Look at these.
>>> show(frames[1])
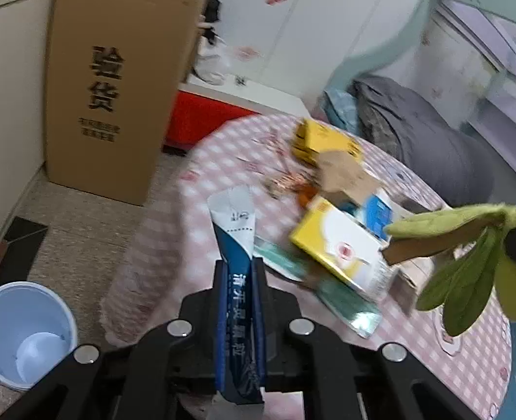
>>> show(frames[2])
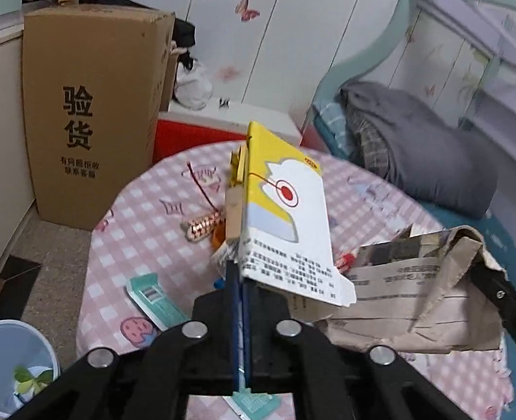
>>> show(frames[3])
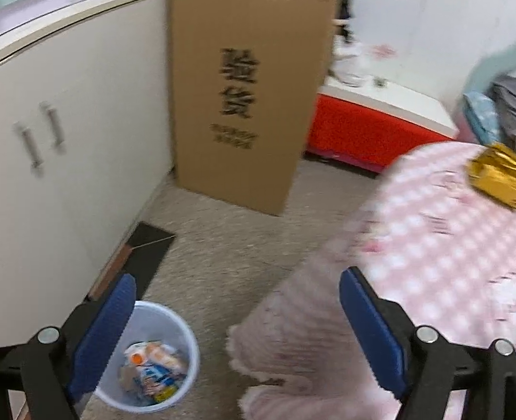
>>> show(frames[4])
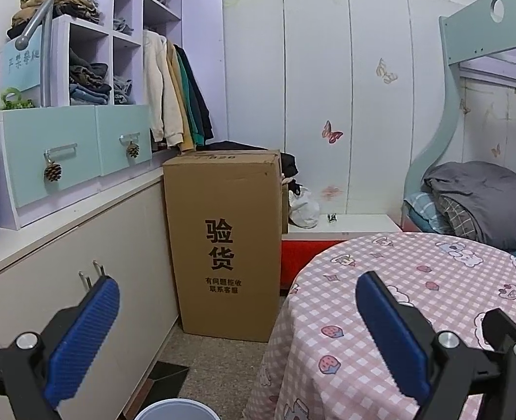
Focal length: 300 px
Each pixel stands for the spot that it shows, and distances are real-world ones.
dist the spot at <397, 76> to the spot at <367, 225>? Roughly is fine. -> 92 centimetres
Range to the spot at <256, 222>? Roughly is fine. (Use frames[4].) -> 115 centimetres
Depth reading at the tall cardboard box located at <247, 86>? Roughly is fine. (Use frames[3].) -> 81 centimetres
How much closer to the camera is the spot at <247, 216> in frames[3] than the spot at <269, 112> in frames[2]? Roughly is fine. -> 43 centimetres
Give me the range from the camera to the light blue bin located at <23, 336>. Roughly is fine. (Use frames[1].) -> 59 centimetres
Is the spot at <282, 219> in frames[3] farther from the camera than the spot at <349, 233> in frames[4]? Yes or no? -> no
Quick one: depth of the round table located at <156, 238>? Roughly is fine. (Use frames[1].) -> 34 centimetres
